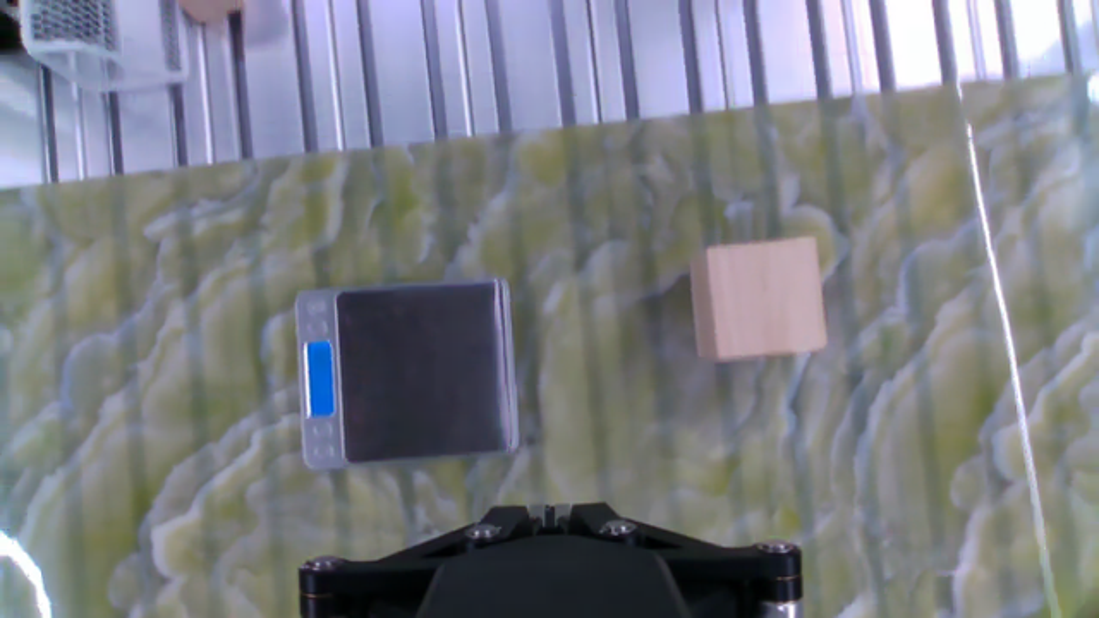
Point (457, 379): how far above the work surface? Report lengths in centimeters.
3.0

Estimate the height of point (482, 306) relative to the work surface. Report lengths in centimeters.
3.0

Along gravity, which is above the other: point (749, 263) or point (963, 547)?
point (749, 263)

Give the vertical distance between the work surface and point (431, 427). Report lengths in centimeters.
3.0

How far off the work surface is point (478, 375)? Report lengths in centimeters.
3.0

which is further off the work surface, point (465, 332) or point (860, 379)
point (465, 332)

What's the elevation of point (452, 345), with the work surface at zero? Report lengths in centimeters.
3.0

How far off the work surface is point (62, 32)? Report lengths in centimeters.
4.7

